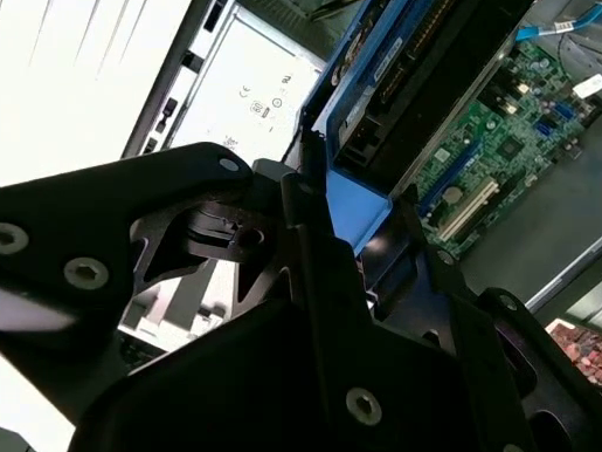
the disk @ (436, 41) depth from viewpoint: 4.8 inches.
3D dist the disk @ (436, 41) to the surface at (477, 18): 0.5 inches.
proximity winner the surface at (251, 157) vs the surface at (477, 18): The surface at (477, 18).
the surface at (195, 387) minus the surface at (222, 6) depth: -8.4 inches.
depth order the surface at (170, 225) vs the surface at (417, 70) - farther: The surface at (417, 70).
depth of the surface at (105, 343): 2.8 inches.
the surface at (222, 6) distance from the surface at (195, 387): 10.5 inches.
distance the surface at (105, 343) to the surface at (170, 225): 1.4 inches.
